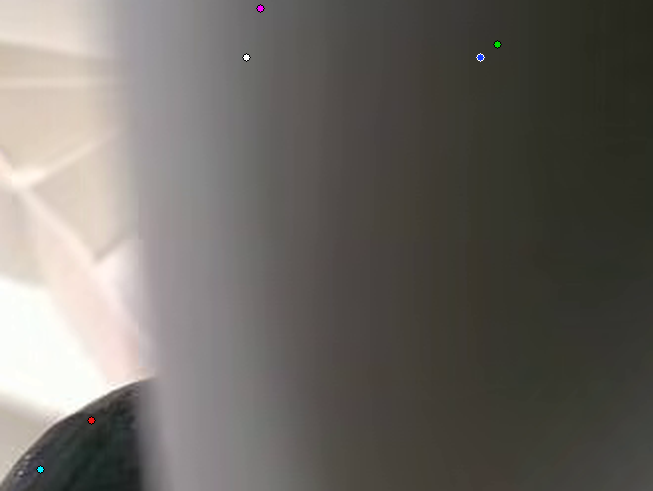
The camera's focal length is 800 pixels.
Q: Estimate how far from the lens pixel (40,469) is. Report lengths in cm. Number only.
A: 7
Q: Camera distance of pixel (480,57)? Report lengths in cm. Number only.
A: 5
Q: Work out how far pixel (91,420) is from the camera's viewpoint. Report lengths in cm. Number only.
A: 7
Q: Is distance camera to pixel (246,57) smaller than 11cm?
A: yes
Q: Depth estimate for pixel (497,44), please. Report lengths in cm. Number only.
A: 5
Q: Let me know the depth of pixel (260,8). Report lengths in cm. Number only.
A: 6
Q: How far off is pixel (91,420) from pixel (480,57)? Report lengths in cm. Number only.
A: 5
